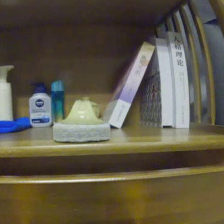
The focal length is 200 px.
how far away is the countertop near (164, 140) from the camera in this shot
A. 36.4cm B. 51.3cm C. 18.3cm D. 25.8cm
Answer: D. 25.8cm
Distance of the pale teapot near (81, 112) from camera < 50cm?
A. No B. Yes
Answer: B. Yes
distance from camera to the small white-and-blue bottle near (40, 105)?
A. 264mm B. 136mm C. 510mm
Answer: C. 510mm
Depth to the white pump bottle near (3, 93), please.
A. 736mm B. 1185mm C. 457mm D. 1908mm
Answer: C. 457mm
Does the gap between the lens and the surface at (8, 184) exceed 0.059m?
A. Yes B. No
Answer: A. Yes
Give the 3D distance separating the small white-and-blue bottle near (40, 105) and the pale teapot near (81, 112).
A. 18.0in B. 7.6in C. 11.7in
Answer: C. 11.7in
